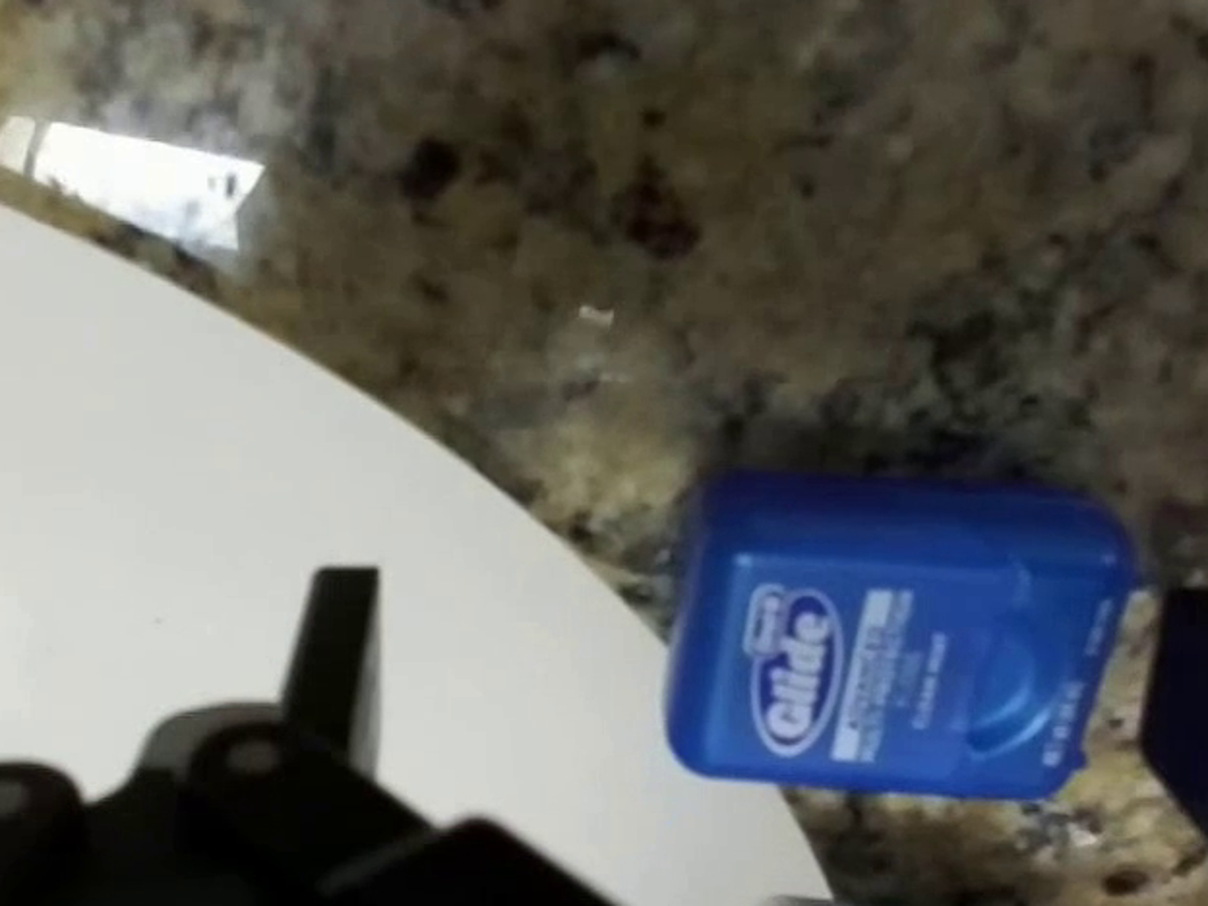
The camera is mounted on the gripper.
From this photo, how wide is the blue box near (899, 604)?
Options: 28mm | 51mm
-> 51mm
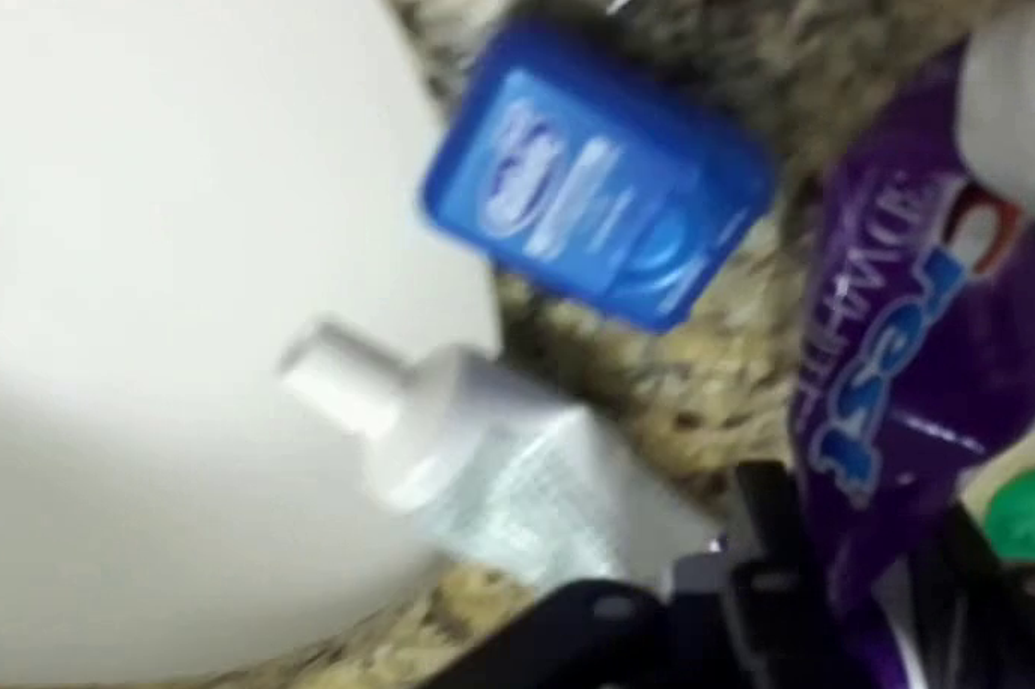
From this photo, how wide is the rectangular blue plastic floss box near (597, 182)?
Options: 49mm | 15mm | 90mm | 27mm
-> 49mm
